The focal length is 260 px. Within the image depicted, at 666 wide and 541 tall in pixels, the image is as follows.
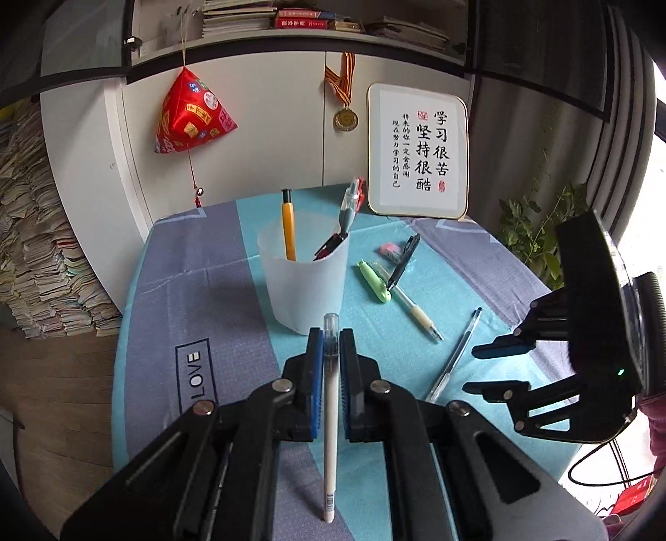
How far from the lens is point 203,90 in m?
0.384

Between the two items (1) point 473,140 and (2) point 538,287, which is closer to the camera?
(2) point 538,287

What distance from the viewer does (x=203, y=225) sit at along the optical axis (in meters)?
0.384

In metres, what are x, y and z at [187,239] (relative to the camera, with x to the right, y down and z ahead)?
(-0.232, -0.051, 0.353)

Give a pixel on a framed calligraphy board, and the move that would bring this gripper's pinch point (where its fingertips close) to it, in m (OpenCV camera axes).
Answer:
[418, 151], offset (0.144, -0.241, 0.257)

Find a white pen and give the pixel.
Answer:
(330, 399)

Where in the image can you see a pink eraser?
[390,249]

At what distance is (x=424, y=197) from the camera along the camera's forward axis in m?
0.411

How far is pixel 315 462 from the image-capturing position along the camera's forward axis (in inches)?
5.95

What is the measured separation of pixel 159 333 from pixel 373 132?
1.374 ft

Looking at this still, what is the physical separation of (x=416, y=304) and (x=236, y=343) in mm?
197

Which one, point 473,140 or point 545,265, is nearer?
point 545,265

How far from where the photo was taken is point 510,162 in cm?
65.0

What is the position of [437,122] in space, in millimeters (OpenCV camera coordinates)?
(183, -265, 372)

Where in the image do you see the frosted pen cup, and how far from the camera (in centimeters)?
(303, 279), 18.9 centimeters

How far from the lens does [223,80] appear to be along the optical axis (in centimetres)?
43.0

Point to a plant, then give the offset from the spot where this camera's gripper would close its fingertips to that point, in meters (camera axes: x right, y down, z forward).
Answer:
[537,232], offset (0.540, -0.138, 0.387)

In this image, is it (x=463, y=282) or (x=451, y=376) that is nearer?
(x=451, y=376)

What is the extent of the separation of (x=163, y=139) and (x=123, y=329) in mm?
412

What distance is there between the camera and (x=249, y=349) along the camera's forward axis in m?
0.225

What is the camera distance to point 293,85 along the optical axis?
0.503 meters

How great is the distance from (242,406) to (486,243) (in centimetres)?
42.9
